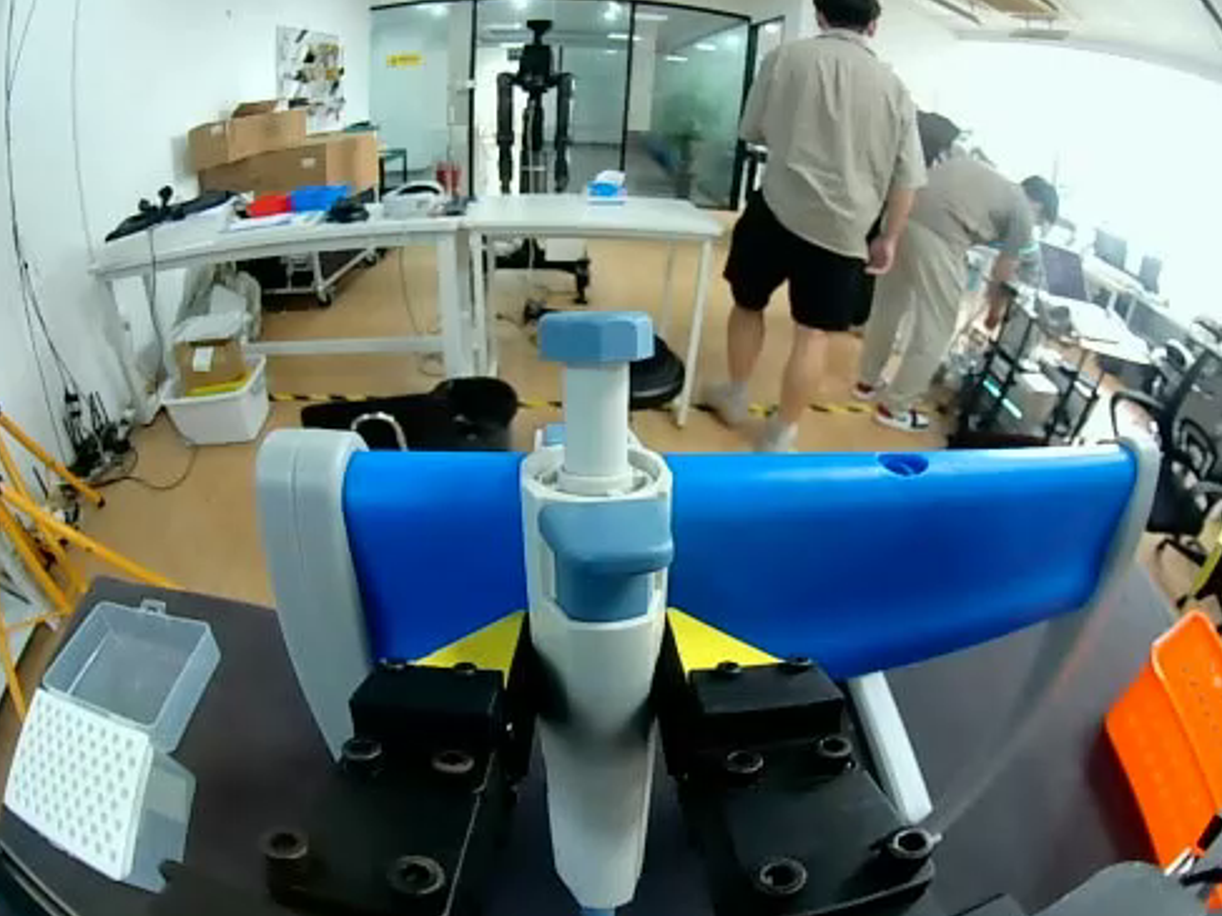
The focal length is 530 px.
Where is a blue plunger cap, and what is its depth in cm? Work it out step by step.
Position in the image: (598, 337)
Edge pixels: (540, 338), (651, 338)
Size in pixels = 651 - 540 = 111 px
True size ~ 1.9 cm
Depth = focal length * true size / size in pixels = 530 * 1.9 / 111 = 9.1 cm
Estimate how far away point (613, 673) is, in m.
0.09
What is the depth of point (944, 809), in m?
0.23
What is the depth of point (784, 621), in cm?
12.2
